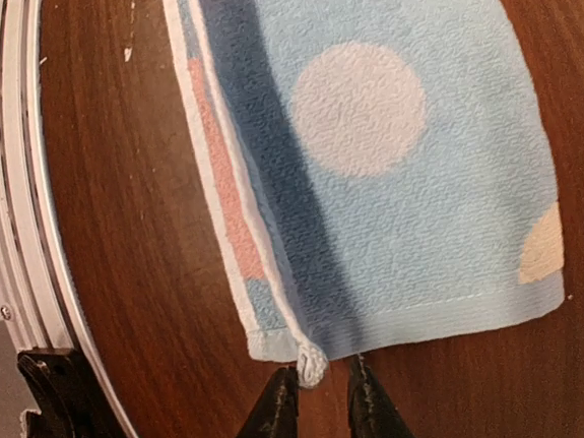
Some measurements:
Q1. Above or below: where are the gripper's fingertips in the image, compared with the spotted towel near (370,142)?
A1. Below

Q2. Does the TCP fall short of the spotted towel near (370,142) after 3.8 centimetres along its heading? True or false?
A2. True

